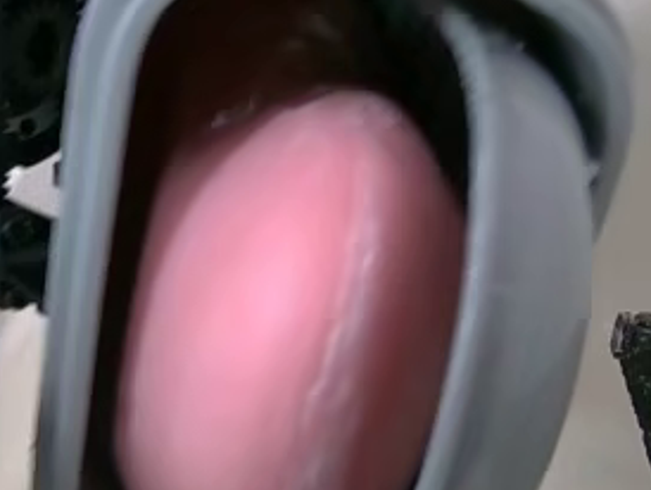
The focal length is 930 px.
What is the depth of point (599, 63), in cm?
8.1
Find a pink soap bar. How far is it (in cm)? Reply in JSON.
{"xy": [302, 255], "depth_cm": 6.5}
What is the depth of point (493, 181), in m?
0.067
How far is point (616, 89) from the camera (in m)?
0.083
